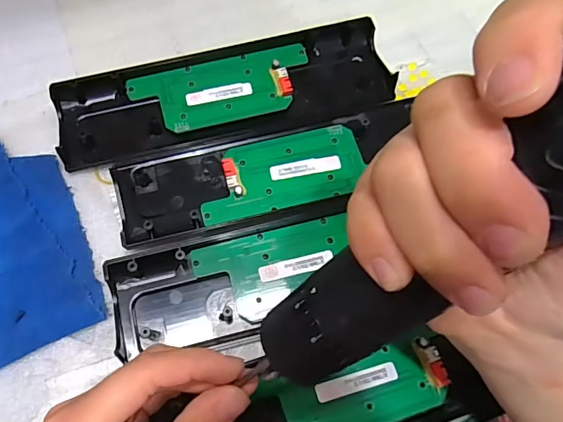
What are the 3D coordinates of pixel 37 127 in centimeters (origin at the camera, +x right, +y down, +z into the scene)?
(-18.6, -6.3, 31.8)

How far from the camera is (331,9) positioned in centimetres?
38.2

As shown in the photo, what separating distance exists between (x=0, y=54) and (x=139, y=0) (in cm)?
12.3

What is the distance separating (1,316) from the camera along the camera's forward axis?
0.265 meters

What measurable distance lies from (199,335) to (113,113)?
0.172 metres

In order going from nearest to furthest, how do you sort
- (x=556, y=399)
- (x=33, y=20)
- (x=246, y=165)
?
(x=556, y=399)
(x=246, y=165)
(x=33, y=20)

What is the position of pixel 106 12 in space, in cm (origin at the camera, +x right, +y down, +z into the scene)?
(-14.9, -16.8, 36.1)

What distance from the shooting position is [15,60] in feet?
1.080

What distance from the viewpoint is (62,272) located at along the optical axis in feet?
0.912

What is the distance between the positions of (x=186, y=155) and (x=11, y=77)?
156 mm

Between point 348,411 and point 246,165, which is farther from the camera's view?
point 246,165

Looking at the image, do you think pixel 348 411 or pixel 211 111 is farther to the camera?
pixel 211 111

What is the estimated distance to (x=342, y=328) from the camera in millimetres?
152

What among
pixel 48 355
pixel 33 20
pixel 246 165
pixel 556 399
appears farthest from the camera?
pixel 33 20

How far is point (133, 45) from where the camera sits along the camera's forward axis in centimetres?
34.9

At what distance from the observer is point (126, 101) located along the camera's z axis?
1.071ft

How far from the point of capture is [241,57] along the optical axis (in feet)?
1.115

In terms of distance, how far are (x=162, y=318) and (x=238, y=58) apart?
20.0 cm

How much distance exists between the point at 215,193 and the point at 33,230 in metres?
0.126

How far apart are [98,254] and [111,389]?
0.132 meters

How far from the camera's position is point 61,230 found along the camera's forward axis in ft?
0.943

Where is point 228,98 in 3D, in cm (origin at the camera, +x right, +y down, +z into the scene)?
(-4.2, -8.4, 32.9)

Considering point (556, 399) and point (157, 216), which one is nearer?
point (556, 399)
